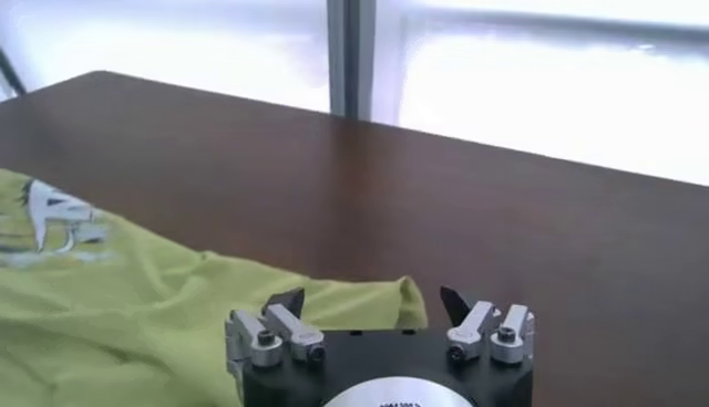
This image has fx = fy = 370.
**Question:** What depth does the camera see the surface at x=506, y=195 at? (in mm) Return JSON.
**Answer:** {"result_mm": 484}

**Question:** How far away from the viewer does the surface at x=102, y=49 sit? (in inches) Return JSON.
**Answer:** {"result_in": 31.7}

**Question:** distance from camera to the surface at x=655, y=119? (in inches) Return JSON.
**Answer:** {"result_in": 23.8}

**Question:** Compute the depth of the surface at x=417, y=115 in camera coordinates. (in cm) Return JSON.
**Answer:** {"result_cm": 71.2}

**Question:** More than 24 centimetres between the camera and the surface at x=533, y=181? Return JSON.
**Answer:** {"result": true}

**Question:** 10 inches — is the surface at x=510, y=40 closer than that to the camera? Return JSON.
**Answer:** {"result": false}

